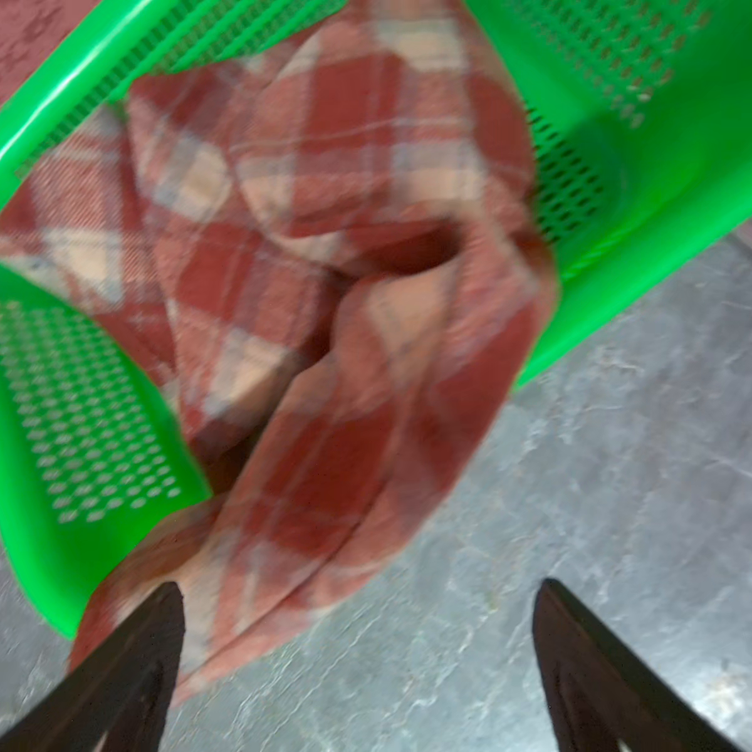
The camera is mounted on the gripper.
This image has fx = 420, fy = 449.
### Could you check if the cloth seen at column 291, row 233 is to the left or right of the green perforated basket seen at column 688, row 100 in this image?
Left.

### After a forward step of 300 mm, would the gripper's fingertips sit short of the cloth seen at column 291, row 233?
No.

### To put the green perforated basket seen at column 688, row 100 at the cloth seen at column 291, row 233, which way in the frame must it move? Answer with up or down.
Down.

